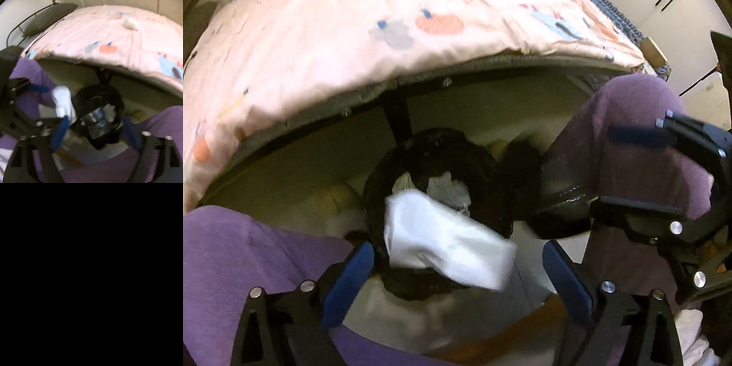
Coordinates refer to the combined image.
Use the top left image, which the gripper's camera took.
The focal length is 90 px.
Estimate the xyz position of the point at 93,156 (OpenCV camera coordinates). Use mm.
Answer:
(11, 402, 433)

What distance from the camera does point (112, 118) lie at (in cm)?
44.5

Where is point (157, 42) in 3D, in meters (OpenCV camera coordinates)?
(0.218, -0.165, 0.191)

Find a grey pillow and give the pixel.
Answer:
(47, 18)

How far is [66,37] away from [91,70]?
386 mm

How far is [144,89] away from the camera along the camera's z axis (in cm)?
51.5

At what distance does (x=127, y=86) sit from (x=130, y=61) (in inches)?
16.40

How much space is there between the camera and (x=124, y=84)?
0.56 metres

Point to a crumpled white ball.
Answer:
(130, 23)

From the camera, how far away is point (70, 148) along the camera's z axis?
478 millimetres

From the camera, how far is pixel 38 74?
227 mm

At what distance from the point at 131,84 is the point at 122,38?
0.39 m

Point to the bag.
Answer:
(101, 112)

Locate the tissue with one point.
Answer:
[62,101]

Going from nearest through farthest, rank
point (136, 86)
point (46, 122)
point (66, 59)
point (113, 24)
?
point (46, 122)
point (66, 59)
point (113, 24)
point (136, 86)

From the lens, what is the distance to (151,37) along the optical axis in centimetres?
21.0

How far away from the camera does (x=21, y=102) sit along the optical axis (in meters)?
0.16

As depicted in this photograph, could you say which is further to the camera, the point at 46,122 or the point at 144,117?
the point at 144,117

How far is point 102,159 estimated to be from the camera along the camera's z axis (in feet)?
1.36

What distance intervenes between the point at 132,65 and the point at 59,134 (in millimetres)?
181

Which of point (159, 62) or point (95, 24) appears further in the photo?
point (95, 24)
